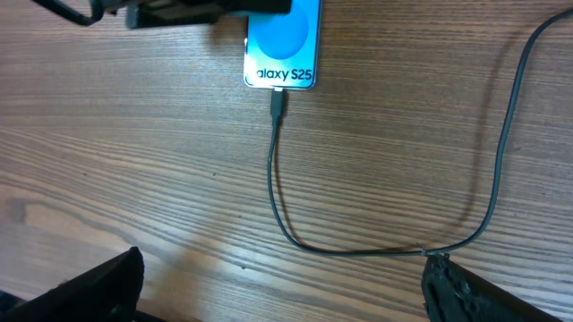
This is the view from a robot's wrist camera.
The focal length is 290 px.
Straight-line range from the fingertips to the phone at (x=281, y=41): twenty-two centimetres.
